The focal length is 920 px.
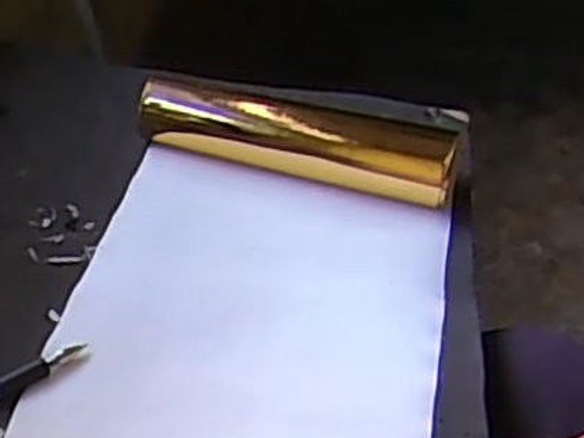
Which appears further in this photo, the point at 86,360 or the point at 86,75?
the point at 86,75

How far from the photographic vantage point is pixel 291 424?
0.47 meters

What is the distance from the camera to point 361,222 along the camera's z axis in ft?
1.93

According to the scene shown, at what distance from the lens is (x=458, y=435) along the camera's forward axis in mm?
465

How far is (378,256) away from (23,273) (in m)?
0.21

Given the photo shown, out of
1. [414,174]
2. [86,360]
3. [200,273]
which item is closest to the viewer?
[86,360]

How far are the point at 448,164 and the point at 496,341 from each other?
11.5 centimetres

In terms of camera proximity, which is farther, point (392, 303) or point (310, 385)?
point (392, 303)

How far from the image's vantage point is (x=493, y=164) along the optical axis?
4.633 feet

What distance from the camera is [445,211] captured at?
0.60 m

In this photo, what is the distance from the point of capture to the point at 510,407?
1.693 feet

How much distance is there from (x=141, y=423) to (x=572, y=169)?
3.567ft

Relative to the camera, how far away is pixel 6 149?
0.60 m

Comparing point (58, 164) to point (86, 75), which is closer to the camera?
point (58, 164)

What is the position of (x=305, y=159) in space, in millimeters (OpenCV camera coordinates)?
(9, -39, 607)

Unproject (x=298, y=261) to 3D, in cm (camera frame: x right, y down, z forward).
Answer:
(0.4, 2.6, 55.9)

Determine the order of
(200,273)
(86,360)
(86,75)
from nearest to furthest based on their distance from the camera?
1. (86,360)
2. (200,273)
3. (86,75)

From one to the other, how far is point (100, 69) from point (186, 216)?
17.9 cm

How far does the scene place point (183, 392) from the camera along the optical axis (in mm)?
476

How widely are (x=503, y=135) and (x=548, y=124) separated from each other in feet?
0.28

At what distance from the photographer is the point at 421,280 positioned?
55.4cm

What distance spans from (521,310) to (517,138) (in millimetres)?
364

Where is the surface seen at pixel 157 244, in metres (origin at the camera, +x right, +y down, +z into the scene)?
(-0.081, 0.016, 0.547)
